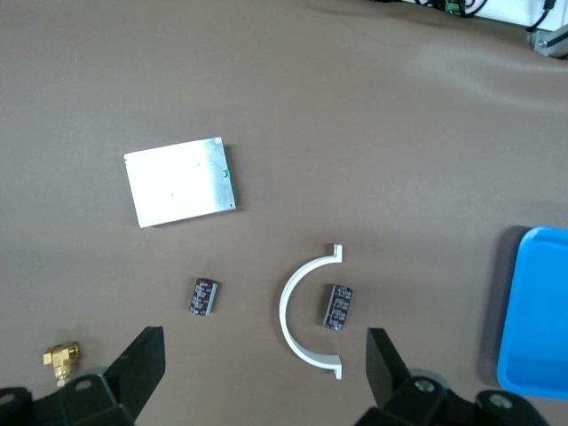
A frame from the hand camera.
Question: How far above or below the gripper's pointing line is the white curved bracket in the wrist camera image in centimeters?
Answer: 18.0 cm down

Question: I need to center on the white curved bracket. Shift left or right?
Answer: right

